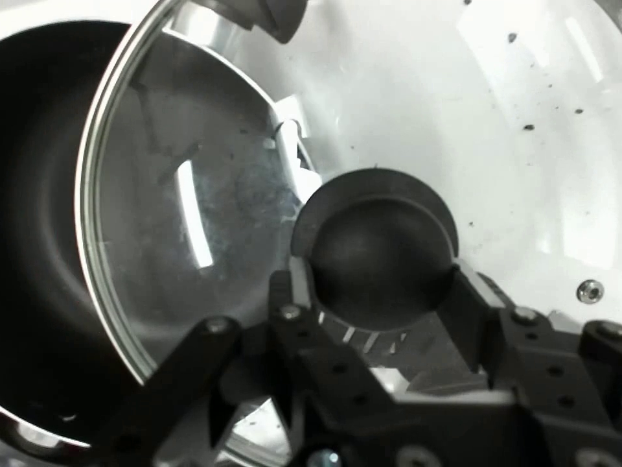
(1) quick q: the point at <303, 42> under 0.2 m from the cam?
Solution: No.
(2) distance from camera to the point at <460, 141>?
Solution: Depth: 0.337 m.
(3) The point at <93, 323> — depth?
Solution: Approximately 0.364 m.
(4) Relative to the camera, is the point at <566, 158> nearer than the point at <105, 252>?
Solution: No.
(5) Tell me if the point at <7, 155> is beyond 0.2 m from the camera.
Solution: Yes.
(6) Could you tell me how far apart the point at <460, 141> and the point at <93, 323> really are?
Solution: 0.306 m or so.
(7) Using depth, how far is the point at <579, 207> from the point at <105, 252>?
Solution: Looks like 0.302 m.
